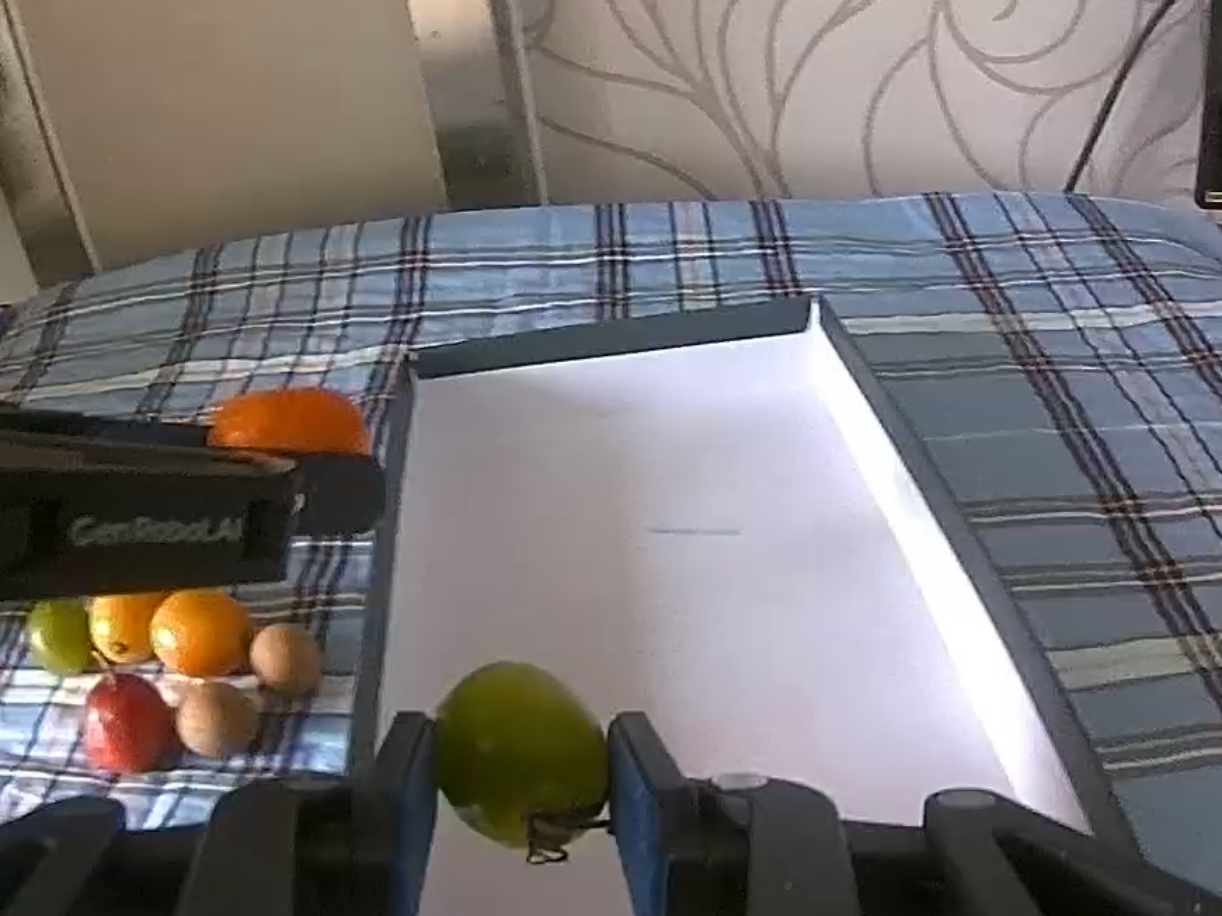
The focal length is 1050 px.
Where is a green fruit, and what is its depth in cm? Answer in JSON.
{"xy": [517, 744], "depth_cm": 13.5}
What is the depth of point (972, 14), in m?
0.595
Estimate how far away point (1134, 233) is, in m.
0.488
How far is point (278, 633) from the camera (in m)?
0.331
